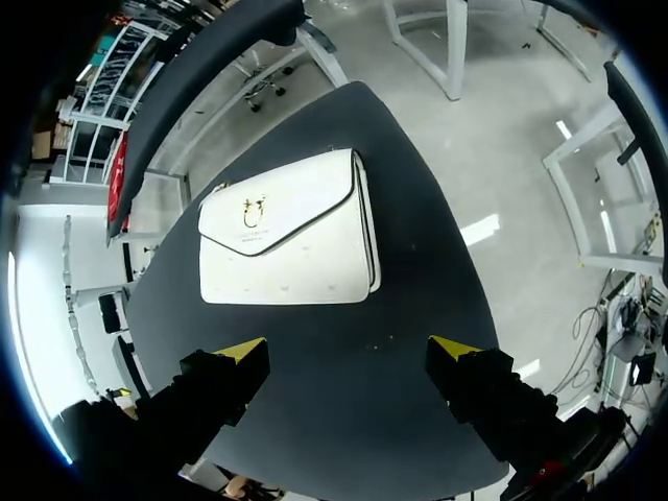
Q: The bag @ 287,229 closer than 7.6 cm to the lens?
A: No
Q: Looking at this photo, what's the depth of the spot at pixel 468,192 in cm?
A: 83.7 cm
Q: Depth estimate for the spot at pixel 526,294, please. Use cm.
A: 75.4 cm
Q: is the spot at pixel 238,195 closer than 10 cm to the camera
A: No
